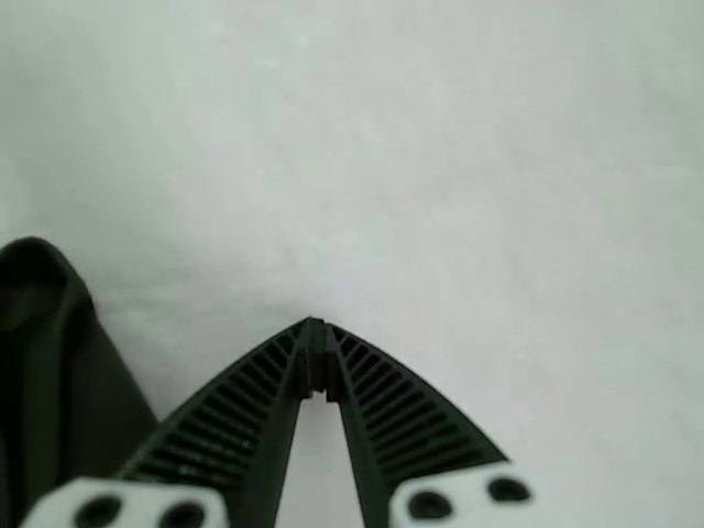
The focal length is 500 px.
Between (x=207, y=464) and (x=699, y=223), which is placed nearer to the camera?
(x=207, y=464)

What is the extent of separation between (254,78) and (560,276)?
102 millimetres

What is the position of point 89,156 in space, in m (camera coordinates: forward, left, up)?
(0.149, 0.078, 0.032)

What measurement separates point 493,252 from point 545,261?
0.01 metres

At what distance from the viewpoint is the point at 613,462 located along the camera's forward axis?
0.469ft

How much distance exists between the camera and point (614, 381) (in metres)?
0.14

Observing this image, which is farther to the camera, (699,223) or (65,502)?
(699,223)

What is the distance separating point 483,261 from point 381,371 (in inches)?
2.07

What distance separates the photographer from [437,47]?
0.13 meters

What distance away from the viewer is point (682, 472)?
14.2 centimetres

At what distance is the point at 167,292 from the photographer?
0.15 metres

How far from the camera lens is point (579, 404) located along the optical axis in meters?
0.14

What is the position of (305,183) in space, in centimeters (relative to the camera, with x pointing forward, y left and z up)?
(14.3, 1.3, 2.4)

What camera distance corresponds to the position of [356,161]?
141 mm

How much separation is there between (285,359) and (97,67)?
0.10m

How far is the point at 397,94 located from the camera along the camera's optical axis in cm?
13.7

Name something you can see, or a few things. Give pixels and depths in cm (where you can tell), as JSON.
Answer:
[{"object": "bare desk", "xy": [462, 165], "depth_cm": 13.8}, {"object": "black shirt", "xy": [44, 364]}]

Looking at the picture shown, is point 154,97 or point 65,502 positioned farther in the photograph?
point 154,97
